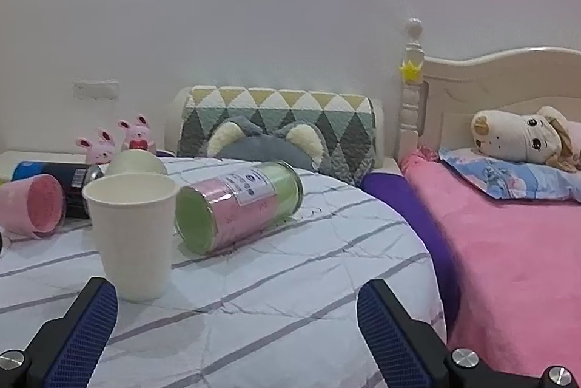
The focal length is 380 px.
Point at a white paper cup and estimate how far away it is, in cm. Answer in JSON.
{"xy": [132, 207], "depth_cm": 24.2}
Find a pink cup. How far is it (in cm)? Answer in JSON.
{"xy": [28, 207], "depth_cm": 33.5}
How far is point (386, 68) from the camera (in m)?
1.230
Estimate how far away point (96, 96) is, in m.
1.538
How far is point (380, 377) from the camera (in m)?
0.207
